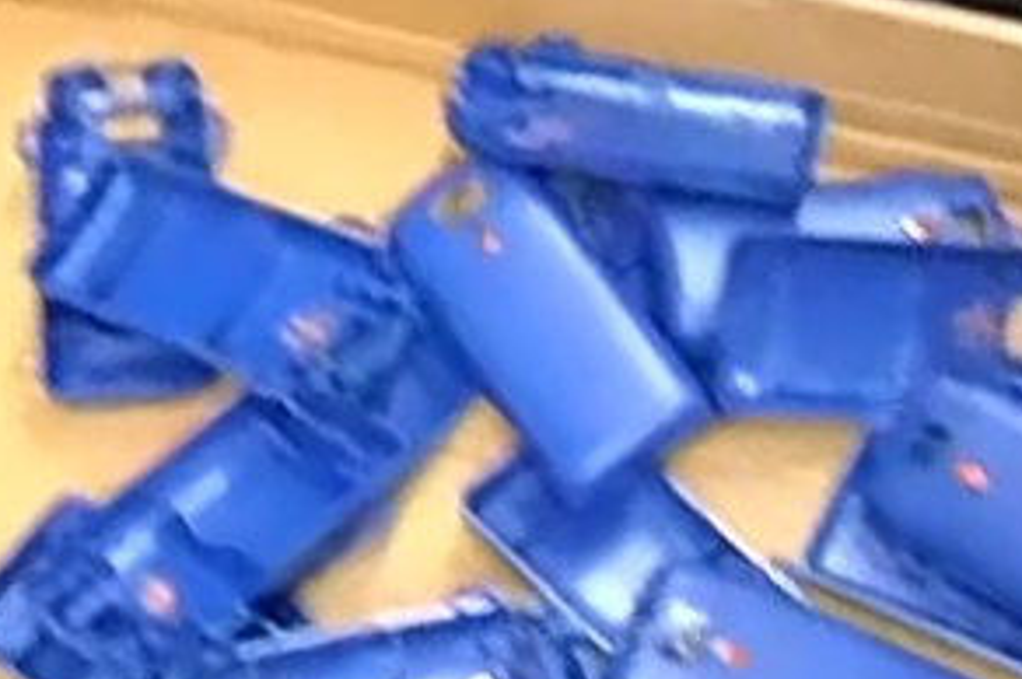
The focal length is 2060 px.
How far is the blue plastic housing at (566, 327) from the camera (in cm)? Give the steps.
Opposite edges: (434, 177), (658, 459)
Physical size ≈ 8.9 cm
Size in the image = √((658 − 434)² + (459 − 177)²) = 360 px
Depth = focal length × physical size ÷ size in the image = 2060 × 8.9 ÷ 360 = 50.9 cm
